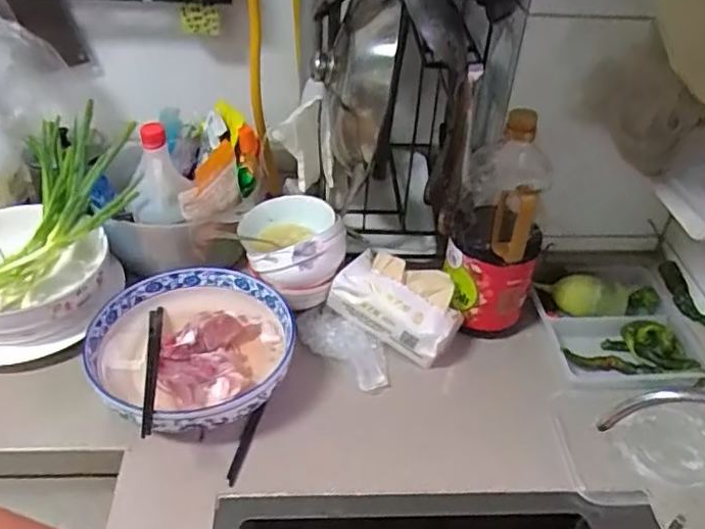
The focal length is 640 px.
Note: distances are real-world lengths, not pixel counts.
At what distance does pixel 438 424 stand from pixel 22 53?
807 mm

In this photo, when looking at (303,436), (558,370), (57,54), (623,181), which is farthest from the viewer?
(57,54)

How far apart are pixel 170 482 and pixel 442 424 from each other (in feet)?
1.00

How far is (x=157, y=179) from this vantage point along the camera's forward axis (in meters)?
0.82

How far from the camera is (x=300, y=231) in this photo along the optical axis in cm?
84.1

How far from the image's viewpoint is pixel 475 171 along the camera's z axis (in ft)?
2.57

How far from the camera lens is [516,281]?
795mm

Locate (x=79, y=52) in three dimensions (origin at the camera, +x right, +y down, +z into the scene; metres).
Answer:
(-0.422, -0.327, 0.984)

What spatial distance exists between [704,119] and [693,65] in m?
0.08

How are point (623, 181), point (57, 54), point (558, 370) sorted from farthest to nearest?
point (57, 54), point (623, 181), point (558, 370)

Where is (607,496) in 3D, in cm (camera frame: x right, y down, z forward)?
(27.0, 24.6, 67.7)

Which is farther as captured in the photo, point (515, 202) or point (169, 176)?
point (169, 176)

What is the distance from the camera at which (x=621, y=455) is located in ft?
2.31

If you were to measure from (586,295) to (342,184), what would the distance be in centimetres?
37.8

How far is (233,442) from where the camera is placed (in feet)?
2.26

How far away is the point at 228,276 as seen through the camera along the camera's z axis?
0.81 m

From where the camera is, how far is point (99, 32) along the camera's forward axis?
103.0 centimetres

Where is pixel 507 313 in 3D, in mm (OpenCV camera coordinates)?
(199, 63, 823)

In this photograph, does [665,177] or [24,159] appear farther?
[24,159]

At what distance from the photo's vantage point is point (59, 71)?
999 mm

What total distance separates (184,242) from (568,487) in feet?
1.81

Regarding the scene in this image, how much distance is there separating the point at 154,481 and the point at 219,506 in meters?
0.07

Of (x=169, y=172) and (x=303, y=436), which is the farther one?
(x=169, y=172)
